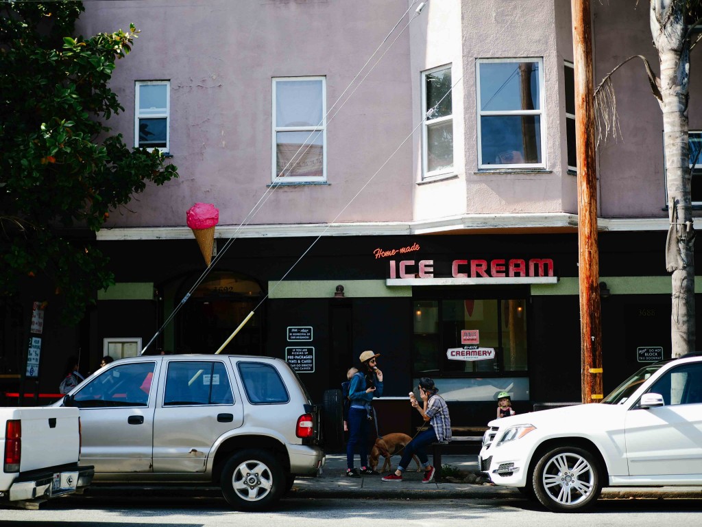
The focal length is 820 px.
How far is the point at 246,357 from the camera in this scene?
968cm

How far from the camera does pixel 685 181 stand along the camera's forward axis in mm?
10883

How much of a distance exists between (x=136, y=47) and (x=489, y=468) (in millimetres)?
9857

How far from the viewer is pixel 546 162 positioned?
44.6ft

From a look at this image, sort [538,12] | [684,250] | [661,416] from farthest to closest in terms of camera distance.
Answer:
[538,12], [684,250], [661,416]

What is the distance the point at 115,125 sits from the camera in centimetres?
1484

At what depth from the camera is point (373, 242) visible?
1437 cm

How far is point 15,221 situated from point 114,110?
2.50 m

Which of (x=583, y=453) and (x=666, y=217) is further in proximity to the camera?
(x=666, y=217)

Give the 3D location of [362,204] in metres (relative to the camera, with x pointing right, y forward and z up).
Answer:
(0.21, 14.49, 1.05)

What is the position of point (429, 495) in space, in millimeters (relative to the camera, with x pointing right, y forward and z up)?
(1028, 10727, -3041)

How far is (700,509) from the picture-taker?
9430 millimetres

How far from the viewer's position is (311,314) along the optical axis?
47.3ft

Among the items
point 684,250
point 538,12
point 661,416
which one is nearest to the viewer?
point 661,416

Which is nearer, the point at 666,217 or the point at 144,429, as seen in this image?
the point at 144,429

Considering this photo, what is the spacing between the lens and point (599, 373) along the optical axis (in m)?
10.6

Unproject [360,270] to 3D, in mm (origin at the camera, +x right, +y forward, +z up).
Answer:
(163, 14383, -114)

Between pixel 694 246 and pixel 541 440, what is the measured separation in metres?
6.78

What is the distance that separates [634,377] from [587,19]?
16.0 feet

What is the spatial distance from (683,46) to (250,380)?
7.35 meters

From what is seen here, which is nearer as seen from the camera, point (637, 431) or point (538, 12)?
point (637, 431)

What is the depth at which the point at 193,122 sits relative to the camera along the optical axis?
1474 centimetres

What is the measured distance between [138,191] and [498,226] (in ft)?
20.7
